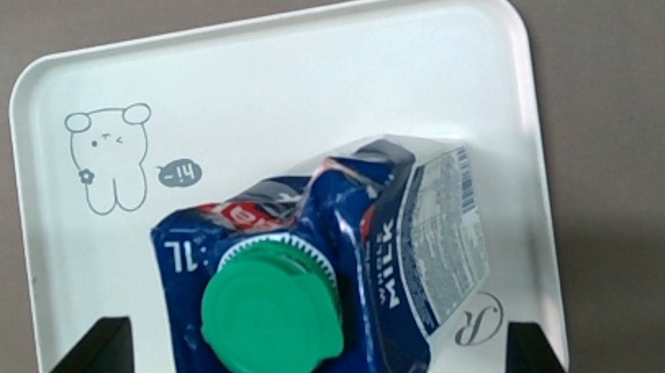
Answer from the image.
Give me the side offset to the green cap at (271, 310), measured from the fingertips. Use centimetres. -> Left: 1.1 cm.
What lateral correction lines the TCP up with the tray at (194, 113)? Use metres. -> Left: 0.087 m.
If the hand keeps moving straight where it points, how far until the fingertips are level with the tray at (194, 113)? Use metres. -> Around 0.207 m.
